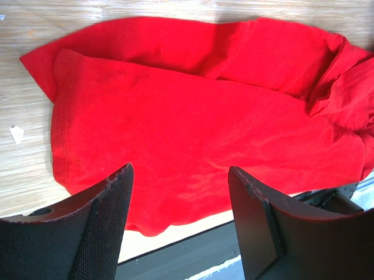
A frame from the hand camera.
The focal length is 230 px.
Query: what sideways move puts the gripper in line with the tiny white scrap @ (17, 134) (centimetres)? Count right as positive.
Result: -14.2
Query: How far forward until the jaws are level with the tiny white scrap @ (17, 134) (centimetres)?
Result: 4.9
Query: L/R offset to the flat red cloth @ (193, 117) from the tips (centimetres)? Count right as positive.
Result: 1.0
Query: Still short of the flat red cloth @ (193, 117) after the jaws advance 5 centimeters straight ahead?
Result: Yes
